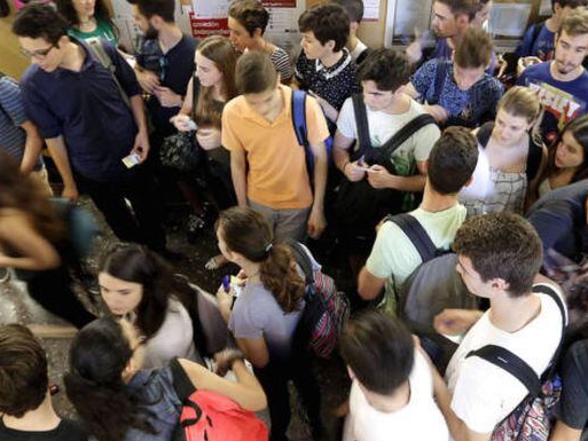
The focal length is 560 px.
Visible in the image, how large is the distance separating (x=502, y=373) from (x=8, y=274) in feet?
11.5

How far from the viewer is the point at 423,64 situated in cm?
369

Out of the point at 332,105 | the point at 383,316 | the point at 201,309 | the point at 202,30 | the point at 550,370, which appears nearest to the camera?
the point at 383,316

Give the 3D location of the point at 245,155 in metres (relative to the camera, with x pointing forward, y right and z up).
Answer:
(3.14, -0.25, 0.35)

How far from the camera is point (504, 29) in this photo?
4.57m

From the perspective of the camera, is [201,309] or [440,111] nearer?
[201,309]

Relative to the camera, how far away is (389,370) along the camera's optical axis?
1509 millimetres

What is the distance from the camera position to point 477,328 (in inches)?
73.8

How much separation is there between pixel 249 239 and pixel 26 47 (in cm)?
166

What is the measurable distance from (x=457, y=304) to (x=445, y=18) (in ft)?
6.96

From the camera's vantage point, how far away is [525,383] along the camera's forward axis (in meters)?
1.65

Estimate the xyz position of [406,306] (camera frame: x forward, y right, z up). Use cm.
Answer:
(226, 47, -35)

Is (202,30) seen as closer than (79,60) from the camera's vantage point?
No

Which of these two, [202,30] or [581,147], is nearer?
[581,147]

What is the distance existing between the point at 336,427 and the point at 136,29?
11.2ft

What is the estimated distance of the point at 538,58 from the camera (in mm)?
3902

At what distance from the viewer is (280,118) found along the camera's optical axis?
2.89 metres

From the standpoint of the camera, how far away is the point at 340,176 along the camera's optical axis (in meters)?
3.51

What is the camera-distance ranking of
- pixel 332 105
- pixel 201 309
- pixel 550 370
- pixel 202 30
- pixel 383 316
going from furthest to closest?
pixel 202 30 → pixel 332 105 → pixel 201 309 → pixel 550 370 → pixel 383 316

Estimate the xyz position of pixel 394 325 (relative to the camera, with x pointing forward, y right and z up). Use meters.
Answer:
(1.58, 0.29, -0.30)

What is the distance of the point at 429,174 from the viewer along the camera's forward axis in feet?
7.35

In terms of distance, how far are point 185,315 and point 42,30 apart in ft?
5.32

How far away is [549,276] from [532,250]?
0.83 metres
